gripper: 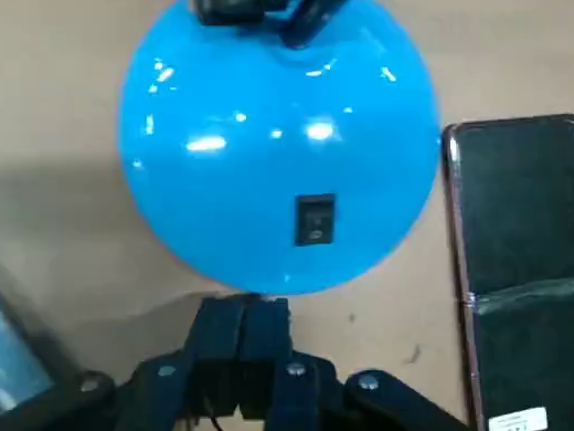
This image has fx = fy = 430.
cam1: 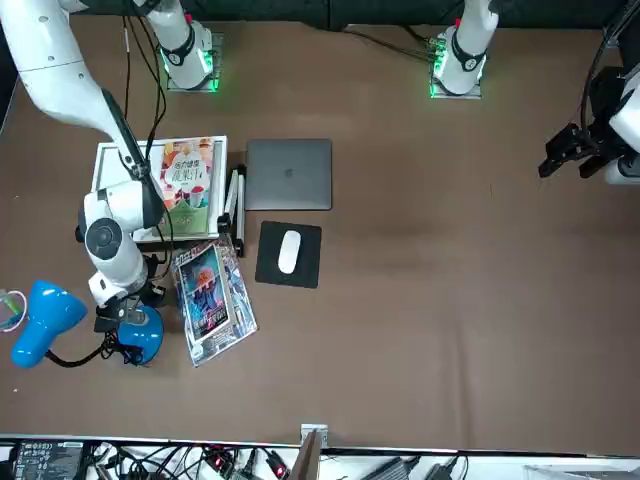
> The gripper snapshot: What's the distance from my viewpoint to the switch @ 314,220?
15.7 centimeters
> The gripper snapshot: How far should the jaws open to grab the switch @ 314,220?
1.4 centimeters
